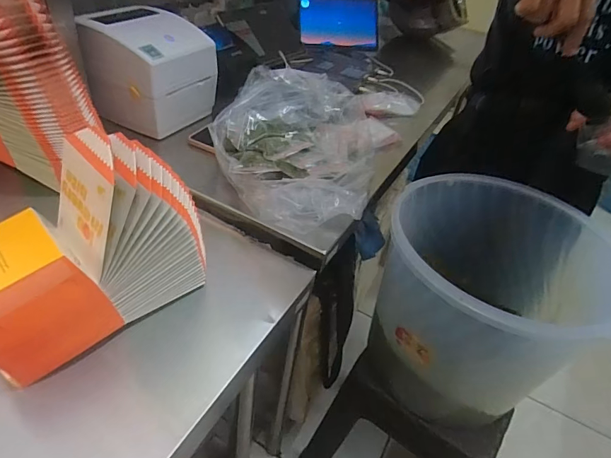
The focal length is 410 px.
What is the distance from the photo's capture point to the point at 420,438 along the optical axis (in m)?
0.764

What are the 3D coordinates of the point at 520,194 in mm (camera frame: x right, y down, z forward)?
(382, -63, 761)

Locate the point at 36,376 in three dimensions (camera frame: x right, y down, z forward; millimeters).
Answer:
(-264, 144, 381)

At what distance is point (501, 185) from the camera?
769 millimetres

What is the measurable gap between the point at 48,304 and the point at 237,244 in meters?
0.299

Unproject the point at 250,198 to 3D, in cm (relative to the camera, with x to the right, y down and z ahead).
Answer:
(-8.5, -4.6, 62.3)

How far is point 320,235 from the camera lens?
1.918ft

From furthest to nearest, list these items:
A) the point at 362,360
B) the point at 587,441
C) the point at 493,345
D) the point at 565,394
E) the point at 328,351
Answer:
1. the point at 565,394
2. the point at 587,441
3. the point at 328,351
4. the point at 362,360
5. the point at 493,345

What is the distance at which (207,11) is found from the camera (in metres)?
1.129

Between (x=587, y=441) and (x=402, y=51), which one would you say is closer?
(x=587, y=441)

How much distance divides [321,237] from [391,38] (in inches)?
48.22

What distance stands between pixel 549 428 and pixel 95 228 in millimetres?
1435

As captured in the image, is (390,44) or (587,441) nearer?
(587,441)

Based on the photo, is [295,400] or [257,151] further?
[295,400]

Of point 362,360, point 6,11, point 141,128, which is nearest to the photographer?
point 6,11

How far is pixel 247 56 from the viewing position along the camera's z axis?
0.923 metres

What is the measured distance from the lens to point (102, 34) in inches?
24.84

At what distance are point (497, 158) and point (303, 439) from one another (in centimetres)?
87.0

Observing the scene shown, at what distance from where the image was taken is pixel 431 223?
2.673 feet

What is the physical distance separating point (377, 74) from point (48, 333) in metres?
1.015

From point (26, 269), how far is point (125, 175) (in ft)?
0.386

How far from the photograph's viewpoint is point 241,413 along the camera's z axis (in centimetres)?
74.7

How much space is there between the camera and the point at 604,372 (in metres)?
1.479
